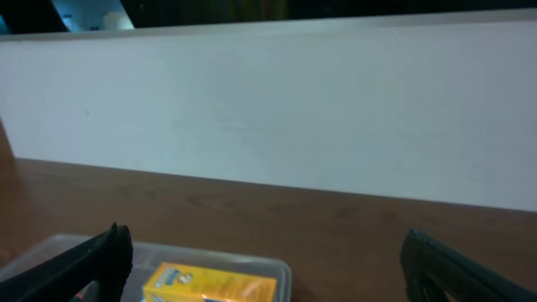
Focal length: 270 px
Looking at the image, is the container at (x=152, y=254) situated on the gripper's left or right? Use a full sentence. Relative to my fingers, the container is on my left.
Project the fingertip-to-container vector onto the approach axis: how long is it? Use a full sentence. The approach depth from the fingertips to the container is about 0.176 metres.
How far to the side of the end effector does the yellow box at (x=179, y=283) lie? Use a full sentence. The left/right gap between the gripper fingers and the yellow box measures 0.094 metres left.
Would the hand remain short of the yellow box following a 0.3 metres forward move along its axis? Yes or no? No
Would the jaws have to travel up or down in the wrist-cam image to be aimed directly at the container? Use a full sentence. Judging by the wrist camera, the tool tip reaches alignment with the container by moving down.
